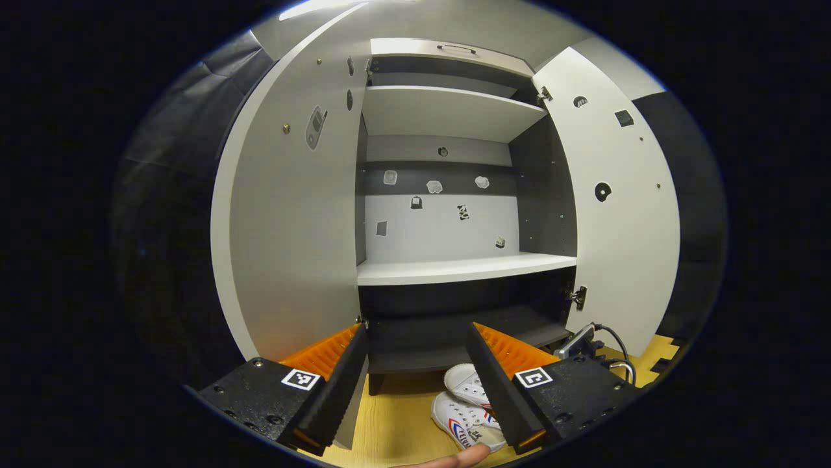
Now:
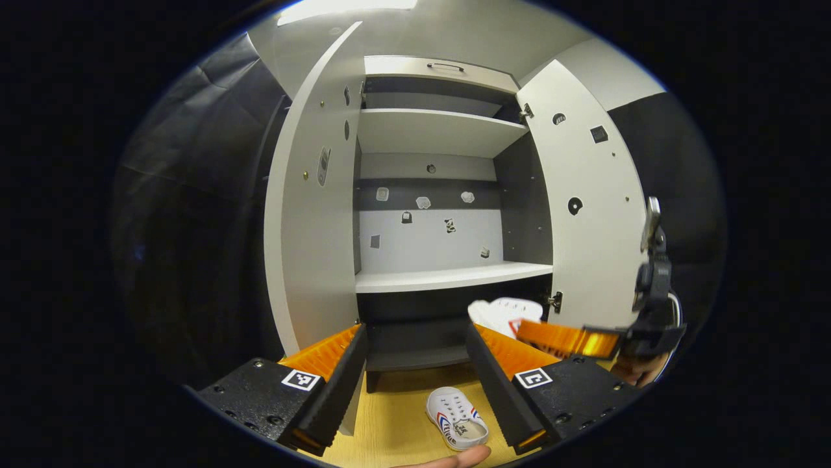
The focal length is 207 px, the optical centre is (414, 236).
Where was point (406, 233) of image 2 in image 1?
[415, 219]
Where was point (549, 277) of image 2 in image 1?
[572, 270]
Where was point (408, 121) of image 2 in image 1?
[418, 99]
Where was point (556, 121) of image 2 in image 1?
[577, 103]
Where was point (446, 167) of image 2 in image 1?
[458, 150]
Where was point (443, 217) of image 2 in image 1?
[456, 203]
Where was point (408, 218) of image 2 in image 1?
[417, 203]
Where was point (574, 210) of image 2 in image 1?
[601, 197]
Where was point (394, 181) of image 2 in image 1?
[403, 164]
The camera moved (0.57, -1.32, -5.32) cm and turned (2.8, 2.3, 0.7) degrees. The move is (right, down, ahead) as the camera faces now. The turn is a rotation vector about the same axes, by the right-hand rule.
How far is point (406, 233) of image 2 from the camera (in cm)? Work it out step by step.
Match in image 1: (415, 219)
Lens distortion: small
Without the rotation = (415, 219) rotated by (-2.8, -2.3, -0.7) degrees = (407, 229)
Disparity in y = 229 - 233 = -4 px, too small to triangulate
Depth ≈ 64.8 cm
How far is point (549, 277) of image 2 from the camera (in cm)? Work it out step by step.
Match in image 1: (572, 270)
Lens distortion: too large to triangulate
Depth ≈ 44.3 cm
